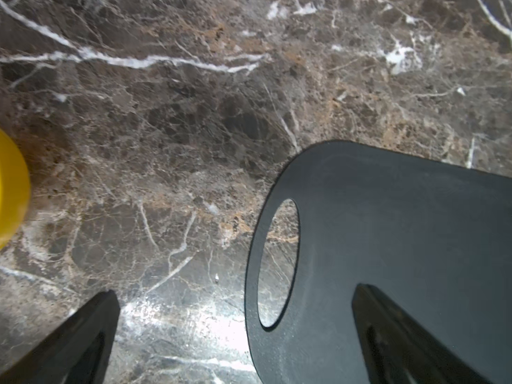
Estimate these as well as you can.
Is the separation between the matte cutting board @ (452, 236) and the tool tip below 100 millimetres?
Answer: No.
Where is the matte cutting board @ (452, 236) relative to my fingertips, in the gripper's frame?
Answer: 195 millimetres to the right, then 54 millimetres down, then 95 millimetres forward.
